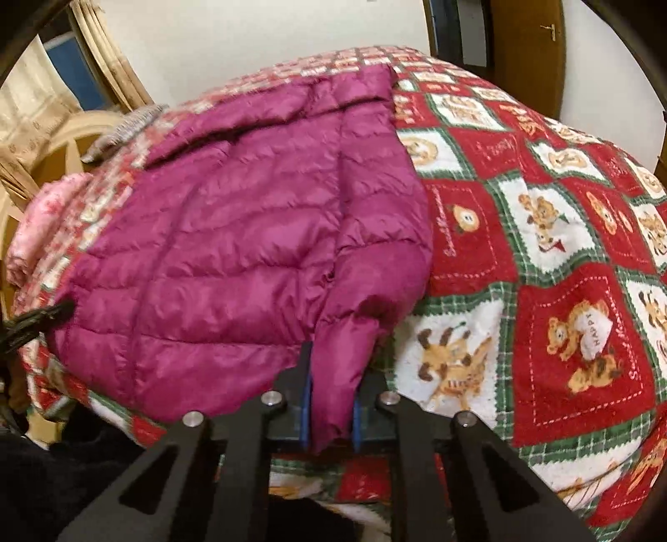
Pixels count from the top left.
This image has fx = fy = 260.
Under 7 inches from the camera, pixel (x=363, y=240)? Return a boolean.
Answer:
true
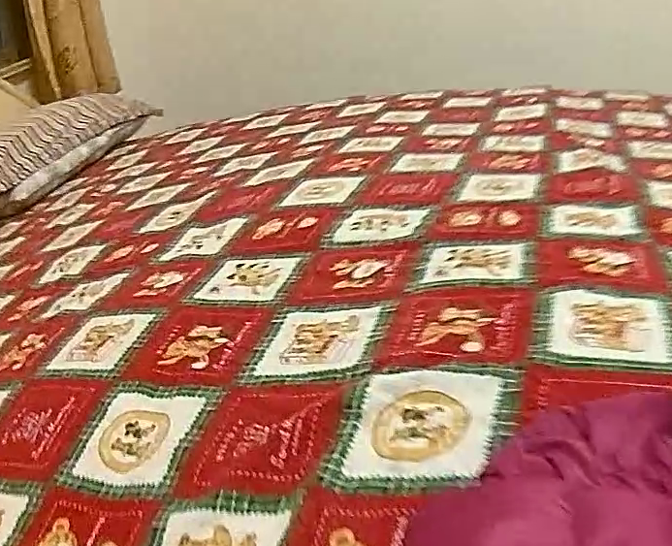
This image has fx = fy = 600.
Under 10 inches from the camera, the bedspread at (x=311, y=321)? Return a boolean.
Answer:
false
